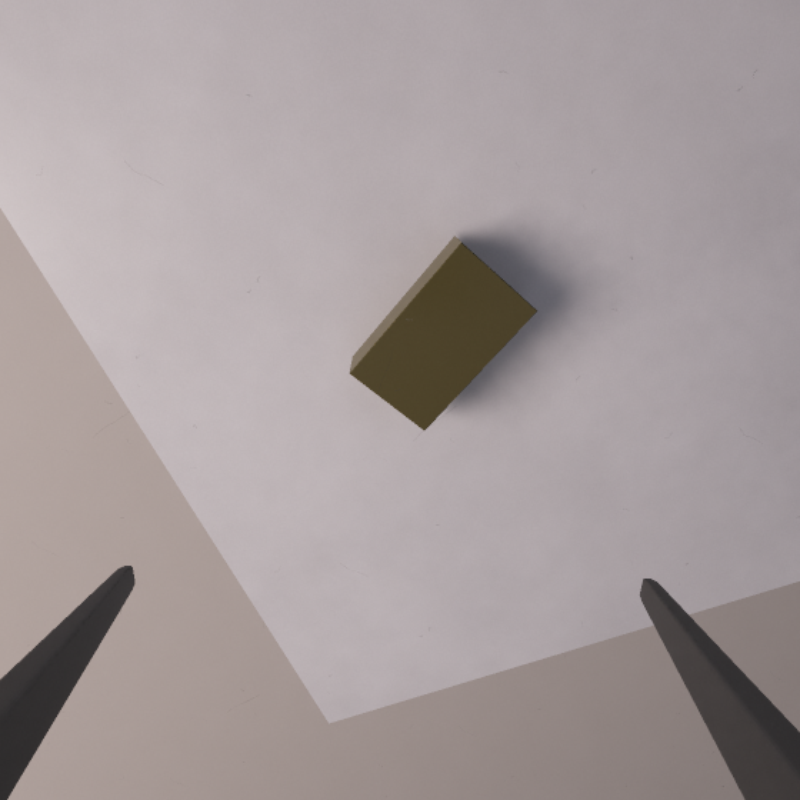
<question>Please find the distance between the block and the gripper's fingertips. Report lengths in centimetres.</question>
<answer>13.2 cm</answer>
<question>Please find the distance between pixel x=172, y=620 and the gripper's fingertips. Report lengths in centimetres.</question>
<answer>25.0 cm</answer>
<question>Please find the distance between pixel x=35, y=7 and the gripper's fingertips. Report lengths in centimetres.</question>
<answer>23.8 cm</answer>
